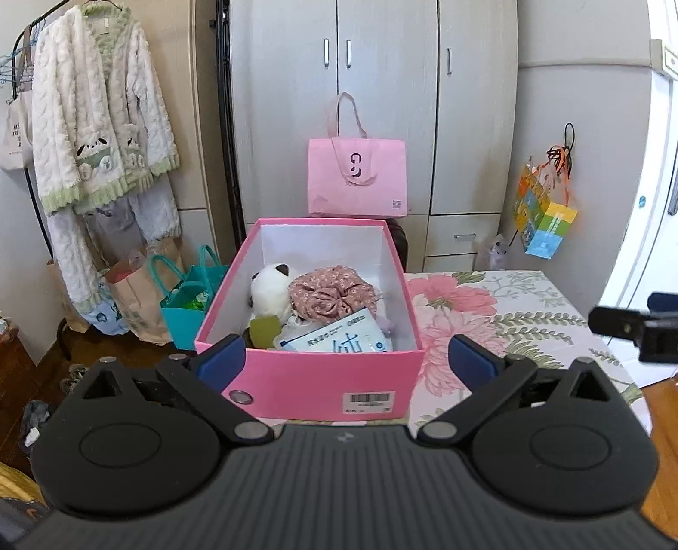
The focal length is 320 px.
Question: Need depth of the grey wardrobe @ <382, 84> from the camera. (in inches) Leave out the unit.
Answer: 36.2

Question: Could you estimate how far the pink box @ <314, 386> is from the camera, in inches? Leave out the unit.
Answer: 10.9

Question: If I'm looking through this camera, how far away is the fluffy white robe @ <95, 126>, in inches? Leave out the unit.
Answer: 24.5

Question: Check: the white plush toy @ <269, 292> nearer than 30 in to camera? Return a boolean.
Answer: True

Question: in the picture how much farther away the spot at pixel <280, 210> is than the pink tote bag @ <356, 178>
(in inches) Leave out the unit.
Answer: 6.0

